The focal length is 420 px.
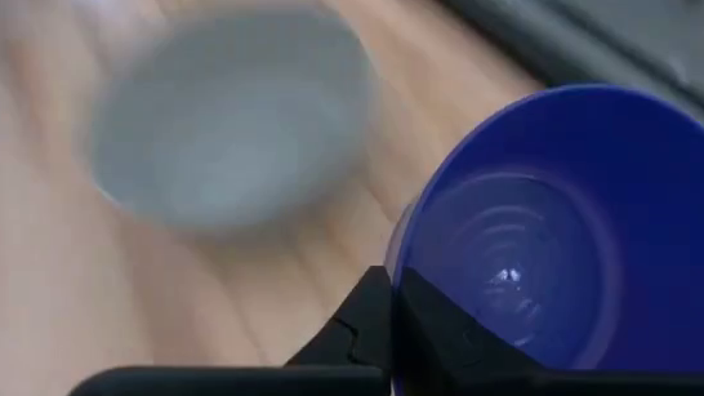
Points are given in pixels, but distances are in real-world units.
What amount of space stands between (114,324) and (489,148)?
228 millimetres

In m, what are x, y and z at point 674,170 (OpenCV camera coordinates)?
(0.100, -0.008, 0.127)

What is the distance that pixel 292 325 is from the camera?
8.93 inches

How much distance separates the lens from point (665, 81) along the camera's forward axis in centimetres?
28.1

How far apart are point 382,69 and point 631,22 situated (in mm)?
191

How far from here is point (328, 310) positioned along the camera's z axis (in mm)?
229

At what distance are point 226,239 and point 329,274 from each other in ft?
0.23

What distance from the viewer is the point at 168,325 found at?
0.23 m

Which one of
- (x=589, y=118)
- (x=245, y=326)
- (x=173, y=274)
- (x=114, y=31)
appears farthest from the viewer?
(x=114, y=31)

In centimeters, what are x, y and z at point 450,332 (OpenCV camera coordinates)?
(1.6, 2.2, 6.8)

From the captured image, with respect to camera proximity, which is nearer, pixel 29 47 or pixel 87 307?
pixel 87 307

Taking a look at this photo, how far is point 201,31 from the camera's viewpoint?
0.30 meters

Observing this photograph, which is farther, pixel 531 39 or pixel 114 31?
pixel 114 31

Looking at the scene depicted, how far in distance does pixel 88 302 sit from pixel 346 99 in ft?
0.68

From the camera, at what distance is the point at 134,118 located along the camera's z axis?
0.907 feet

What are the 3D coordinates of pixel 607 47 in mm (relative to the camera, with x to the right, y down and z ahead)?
(187, -110, 304)

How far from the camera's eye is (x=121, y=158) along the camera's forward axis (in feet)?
0.83

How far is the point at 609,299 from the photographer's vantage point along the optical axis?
0.14 metres

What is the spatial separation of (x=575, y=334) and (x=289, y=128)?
0.22m

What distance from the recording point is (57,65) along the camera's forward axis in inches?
14.79

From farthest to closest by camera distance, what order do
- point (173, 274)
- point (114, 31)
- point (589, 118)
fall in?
1. point (114, 31)
2. point (173, 274)
3. point (589, 118)

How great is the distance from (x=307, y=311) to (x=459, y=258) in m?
0.12
